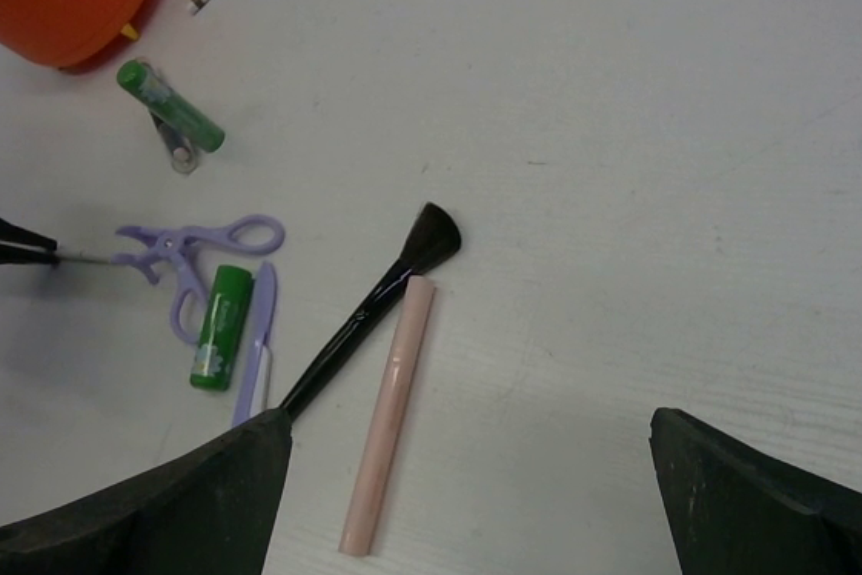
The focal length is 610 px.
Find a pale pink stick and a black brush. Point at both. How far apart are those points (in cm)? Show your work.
Pale pink stick: at (394, 394), depth: about 27.4 cm
Black brush: at (431, 243), depth: about 29.3 cm
Gap across the image: about 7.2 cm
Depth gap = 29.3 - 27.4 = 1.9 cm
Straight-line distance = sqrt(gap across the image^2 + depth gap^2) = sqrt(7.2^2 + 1.9^2) = 7.4 cm
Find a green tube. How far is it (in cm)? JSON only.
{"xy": [134, 77], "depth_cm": 33.8}
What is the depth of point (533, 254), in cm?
28.1
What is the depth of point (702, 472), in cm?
11.4
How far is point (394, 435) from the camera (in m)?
0.272
